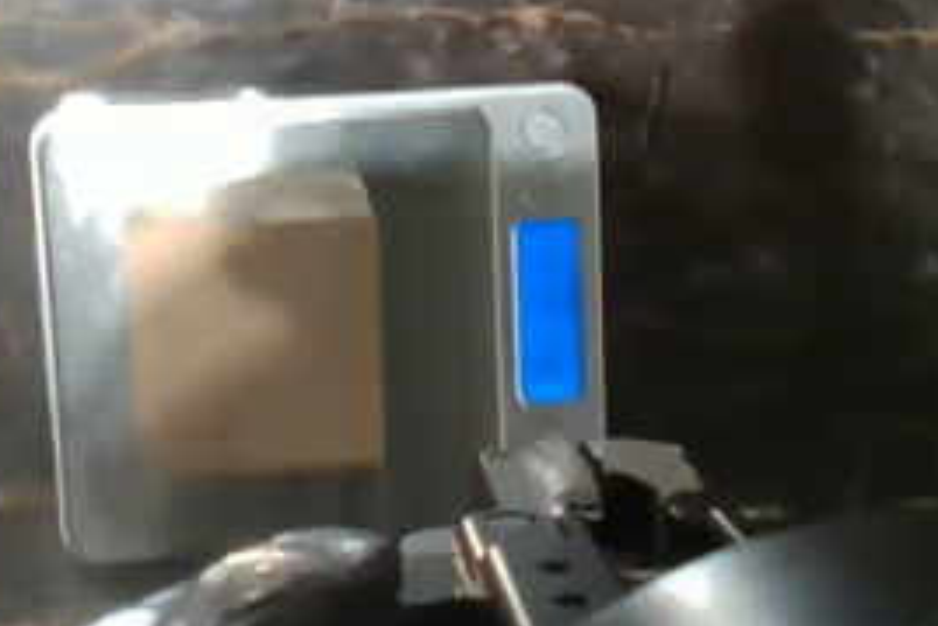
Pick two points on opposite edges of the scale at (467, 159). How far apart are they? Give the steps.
Actual span ≈ 12.7 cm
Opposite edges: (47, 330), (600, 316)
Span in the image = √((600 − 47)² + (330 − 316)²) = 553 px
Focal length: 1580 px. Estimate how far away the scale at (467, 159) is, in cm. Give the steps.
Depth = focal length × actual span / span in the image = 1580 × 12.7 / 553 = 36.3 cm
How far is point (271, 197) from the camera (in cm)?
32.3
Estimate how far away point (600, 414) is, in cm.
36.9
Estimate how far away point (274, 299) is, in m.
0.295
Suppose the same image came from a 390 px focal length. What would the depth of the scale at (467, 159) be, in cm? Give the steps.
Depth = focal length × actual span / span in the image = 390 × 12.7 / 553 = 9.0 cm
